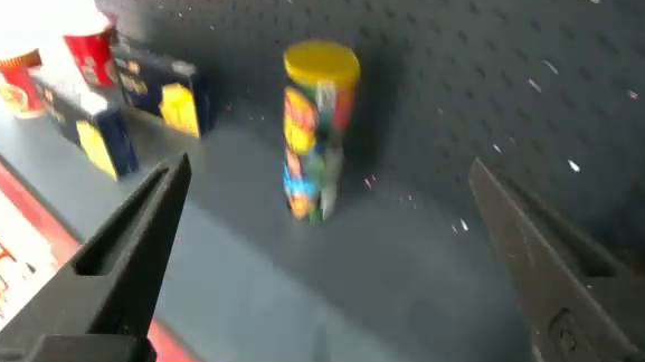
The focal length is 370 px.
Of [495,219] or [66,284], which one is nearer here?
[66,284]

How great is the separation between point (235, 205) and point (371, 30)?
0.866ft

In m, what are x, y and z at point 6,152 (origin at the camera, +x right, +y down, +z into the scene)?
(-0.452, -0.041, 0.505)

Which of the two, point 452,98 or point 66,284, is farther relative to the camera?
point 452,98

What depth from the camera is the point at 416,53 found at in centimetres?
36.1

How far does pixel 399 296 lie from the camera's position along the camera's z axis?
15.84 inches

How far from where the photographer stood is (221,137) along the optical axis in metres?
0.557

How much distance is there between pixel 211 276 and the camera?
1.307 feet

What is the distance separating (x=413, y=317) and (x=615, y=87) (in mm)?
270

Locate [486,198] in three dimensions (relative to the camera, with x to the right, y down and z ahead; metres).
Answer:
(0.050, 0.005, 0.113)

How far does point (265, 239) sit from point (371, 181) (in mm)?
159

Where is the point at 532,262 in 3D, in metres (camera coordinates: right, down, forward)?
(0.051, 0.020, 0.090)

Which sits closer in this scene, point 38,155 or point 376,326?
point 376,326

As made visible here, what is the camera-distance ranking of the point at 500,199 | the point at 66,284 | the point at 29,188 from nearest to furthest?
1. the point at 66,284
2. the point at 500,199
3. the point at 29,188

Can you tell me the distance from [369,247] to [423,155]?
0.408ft

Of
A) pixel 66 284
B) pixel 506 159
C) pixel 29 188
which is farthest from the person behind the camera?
pixel 29 188

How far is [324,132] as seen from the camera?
1.220ft

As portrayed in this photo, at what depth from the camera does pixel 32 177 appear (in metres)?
0.478

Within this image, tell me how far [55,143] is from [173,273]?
1.018 feet

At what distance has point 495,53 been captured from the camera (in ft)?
1.050

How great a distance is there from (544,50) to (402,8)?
0.127 m

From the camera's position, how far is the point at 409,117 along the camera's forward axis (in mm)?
407

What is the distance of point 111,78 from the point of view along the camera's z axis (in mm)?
626
